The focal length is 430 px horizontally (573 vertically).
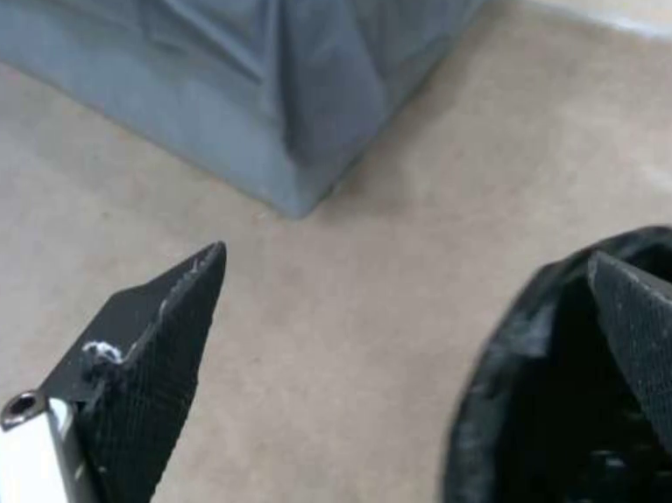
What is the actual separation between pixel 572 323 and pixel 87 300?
23.09 inches

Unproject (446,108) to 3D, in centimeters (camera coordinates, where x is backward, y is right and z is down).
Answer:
(-79.0, 20.4, -19.6)

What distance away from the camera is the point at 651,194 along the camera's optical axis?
2.027ft

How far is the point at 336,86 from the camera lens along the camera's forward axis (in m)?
0.492

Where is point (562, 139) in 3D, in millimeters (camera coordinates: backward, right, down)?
(-711, 381, -140)

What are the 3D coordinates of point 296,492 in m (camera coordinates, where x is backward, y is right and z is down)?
(-0.418, -0.037, 0.176)

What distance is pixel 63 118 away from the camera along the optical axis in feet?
2.830

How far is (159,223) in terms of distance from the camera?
2.185 ft

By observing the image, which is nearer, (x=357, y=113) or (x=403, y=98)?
(x=357, y=113)

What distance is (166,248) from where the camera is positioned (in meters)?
0.632

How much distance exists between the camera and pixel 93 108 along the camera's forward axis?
0.869m

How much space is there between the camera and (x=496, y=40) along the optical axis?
0.926 meters

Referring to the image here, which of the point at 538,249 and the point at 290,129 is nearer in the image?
the point at 290,129

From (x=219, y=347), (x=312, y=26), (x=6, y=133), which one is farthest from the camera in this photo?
(x=6, y=133)

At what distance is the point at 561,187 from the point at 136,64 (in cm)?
66.5

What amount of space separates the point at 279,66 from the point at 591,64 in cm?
69.0

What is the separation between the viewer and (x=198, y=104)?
25.17 inches

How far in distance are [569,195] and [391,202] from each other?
26.4 centimetres

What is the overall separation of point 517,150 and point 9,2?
0.945 meters

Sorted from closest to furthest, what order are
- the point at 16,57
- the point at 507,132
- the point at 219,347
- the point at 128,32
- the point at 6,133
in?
1. the point at 219,347
2. the point at 128,32
3. the point at 507,132
4. the point at 6,133
5. the point at 16,57

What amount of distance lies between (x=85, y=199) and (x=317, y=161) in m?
0.413

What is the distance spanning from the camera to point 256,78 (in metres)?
0.500

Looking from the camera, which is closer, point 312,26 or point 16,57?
point 312,26
